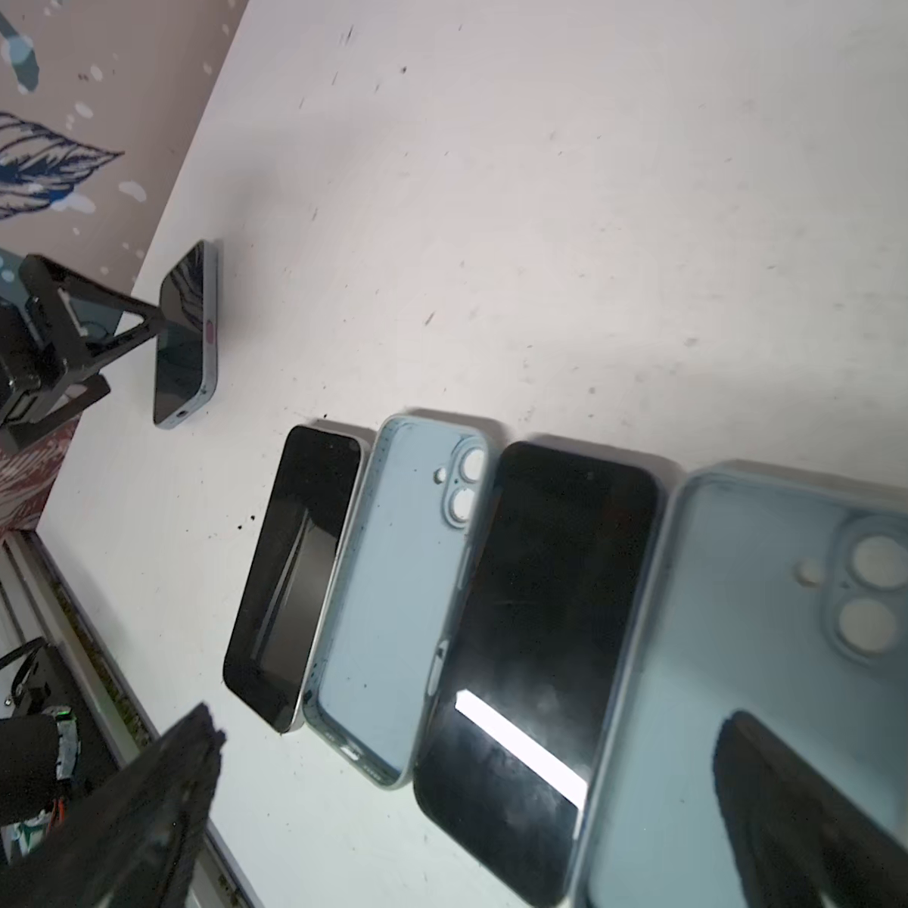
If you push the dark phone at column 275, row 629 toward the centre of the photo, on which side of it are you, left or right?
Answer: left
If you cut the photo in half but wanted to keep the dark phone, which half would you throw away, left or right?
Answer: right
